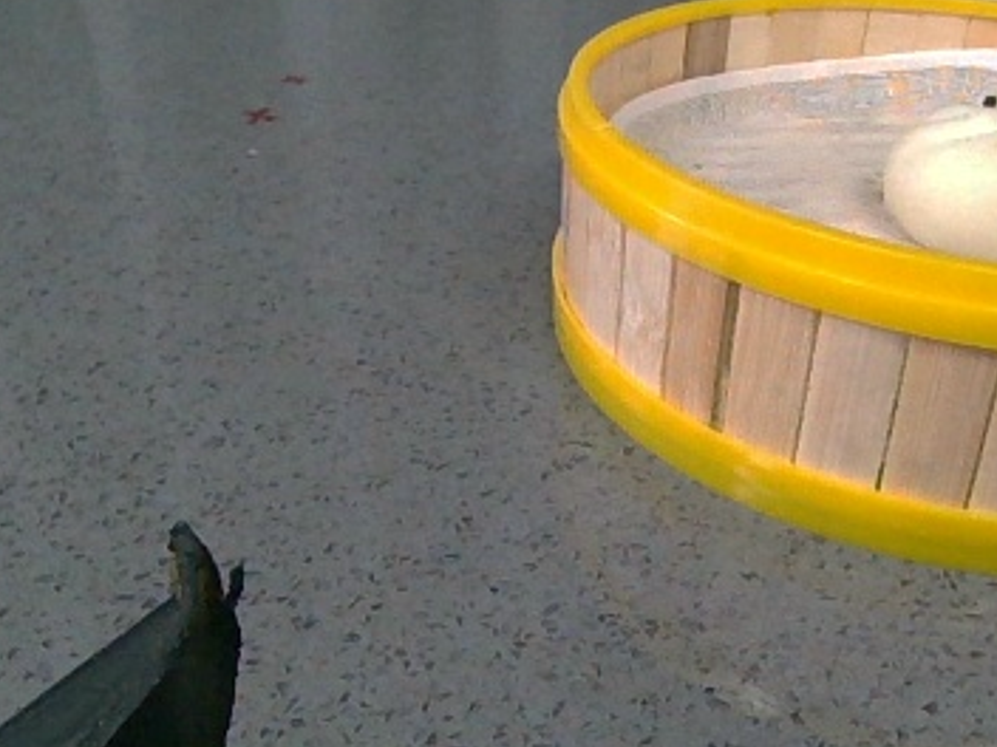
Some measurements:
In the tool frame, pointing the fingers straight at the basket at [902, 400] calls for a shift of 4.9 centimetres to the right and 4.0 centimetres down.
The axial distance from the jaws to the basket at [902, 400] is 10.6 centimetres.
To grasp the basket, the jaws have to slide right.
